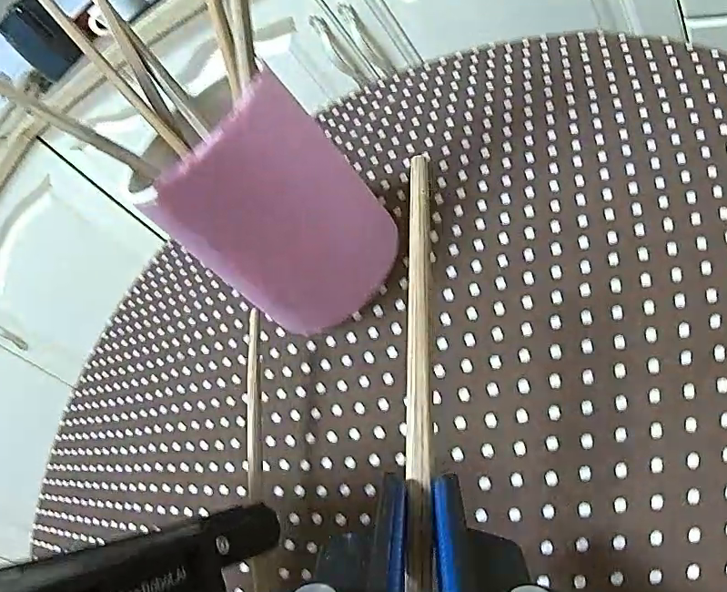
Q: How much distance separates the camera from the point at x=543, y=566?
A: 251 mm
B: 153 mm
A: B
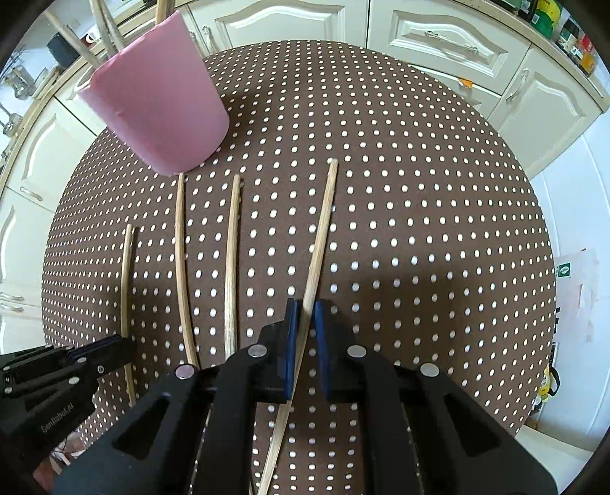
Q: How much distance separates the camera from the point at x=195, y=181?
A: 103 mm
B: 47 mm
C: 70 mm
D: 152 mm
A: D
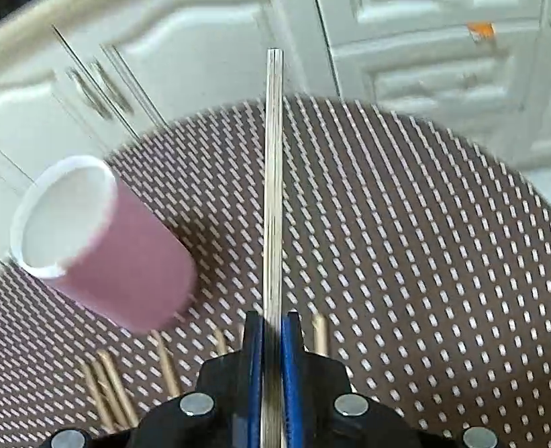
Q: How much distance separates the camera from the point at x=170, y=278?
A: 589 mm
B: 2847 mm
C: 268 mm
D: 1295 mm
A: C
